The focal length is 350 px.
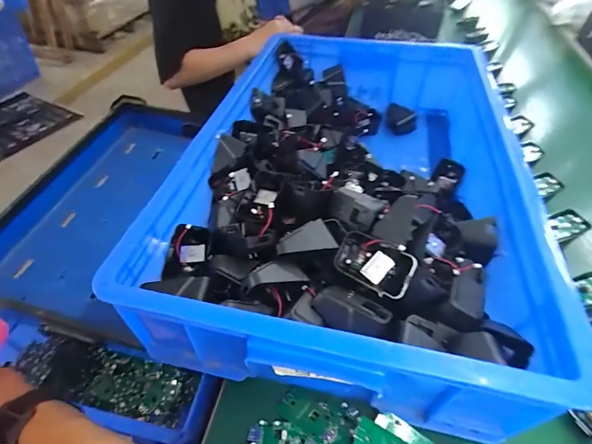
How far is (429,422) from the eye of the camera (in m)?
0.335

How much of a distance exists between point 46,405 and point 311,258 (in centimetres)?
26.4

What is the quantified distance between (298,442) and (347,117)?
0.564 m

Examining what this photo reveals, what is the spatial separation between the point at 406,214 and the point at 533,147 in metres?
0.439

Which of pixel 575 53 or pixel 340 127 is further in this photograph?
pixel 575 53

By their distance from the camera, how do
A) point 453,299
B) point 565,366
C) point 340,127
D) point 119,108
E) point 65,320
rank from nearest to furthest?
point 565,366 < point 453,299 < point 65,320 < point 340,127 < point 119,108

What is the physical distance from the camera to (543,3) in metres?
1.706

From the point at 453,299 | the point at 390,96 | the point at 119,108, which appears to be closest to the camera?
the point at 453,299

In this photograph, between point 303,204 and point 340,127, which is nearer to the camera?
point 303,204

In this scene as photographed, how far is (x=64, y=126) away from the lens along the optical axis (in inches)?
80.92

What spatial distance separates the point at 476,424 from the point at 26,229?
0.867 m

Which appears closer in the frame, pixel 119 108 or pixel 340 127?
pixel 340 127

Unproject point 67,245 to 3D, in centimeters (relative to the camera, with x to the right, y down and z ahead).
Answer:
(-49.0, 5.1, 72.6)

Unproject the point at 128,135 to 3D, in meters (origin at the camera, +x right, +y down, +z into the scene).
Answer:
(-0.461, -0.239, 0.942)

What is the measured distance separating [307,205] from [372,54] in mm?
494

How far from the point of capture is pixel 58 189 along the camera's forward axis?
80.9 cm

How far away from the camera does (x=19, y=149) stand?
6.272 feet

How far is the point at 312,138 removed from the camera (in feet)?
1.992

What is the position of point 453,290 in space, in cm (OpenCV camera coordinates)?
(15.2, 6.6, 34.5)

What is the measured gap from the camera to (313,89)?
71.2cm

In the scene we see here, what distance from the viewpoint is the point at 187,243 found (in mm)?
389

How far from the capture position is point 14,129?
1927mm

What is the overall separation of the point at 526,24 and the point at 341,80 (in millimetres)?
1606
